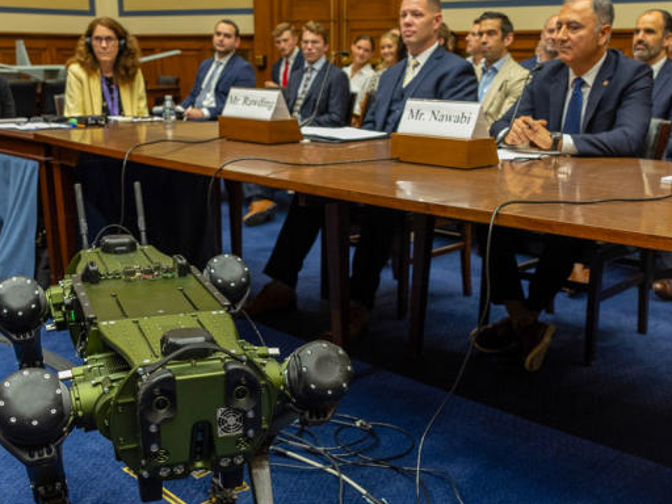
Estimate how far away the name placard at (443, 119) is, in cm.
232.6
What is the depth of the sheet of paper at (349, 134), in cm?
312.5
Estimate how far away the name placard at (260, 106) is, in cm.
294.5
